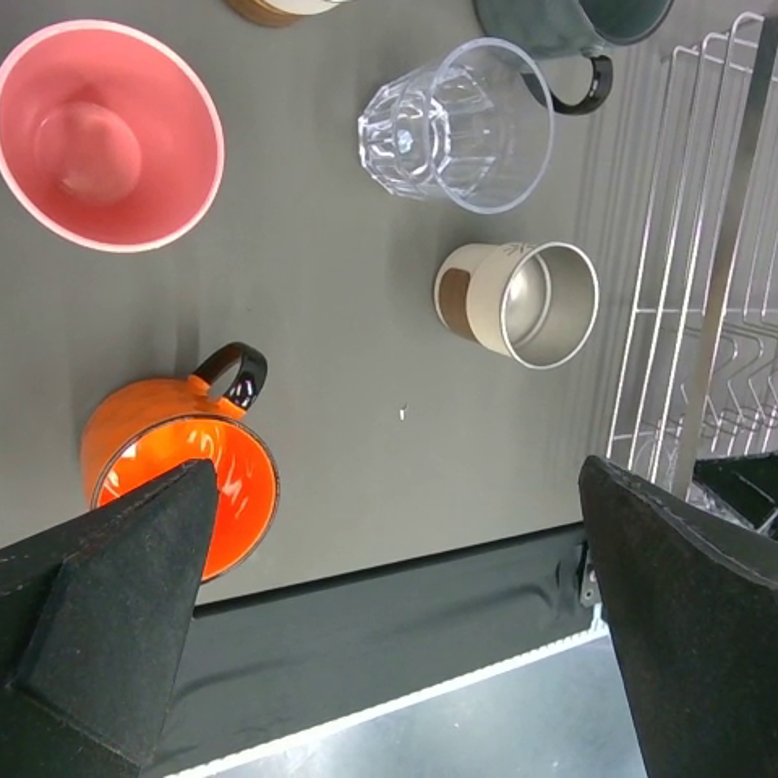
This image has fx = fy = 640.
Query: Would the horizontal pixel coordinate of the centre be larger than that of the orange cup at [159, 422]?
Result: yes
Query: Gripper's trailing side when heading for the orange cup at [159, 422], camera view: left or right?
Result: right
